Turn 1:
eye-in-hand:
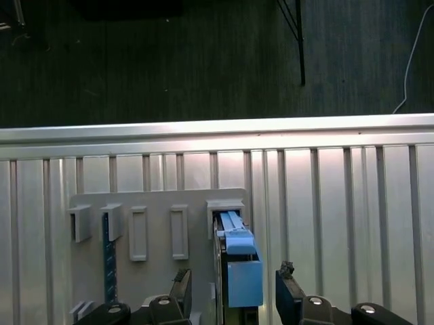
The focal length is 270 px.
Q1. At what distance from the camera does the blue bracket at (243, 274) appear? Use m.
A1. 0.158

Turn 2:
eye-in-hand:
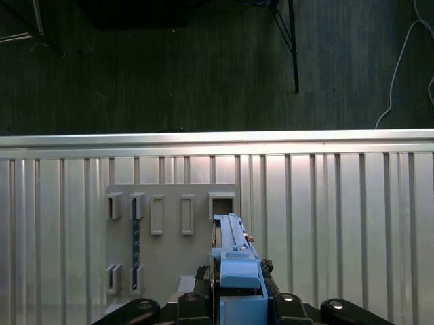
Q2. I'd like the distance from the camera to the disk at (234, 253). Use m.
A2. 0.152

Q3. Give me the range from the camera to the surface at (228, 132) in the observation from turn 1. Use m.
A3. 0.317

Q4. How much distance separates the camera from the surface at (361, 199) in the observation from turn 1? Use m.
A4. 0.318

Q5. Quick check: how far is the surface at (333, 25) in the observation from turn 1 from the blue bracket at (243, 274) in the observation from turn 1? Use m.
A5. 1.308

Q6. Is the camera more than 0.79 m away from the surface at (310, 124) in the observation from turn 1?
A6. No.

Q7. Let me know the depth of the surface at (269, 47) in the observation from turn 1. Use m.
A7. 1.133

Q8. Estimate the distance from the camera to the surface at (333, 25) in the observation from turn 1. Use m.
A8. 1.160

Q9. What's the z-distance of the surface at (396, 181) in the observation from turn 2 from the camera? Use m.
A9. 0.426

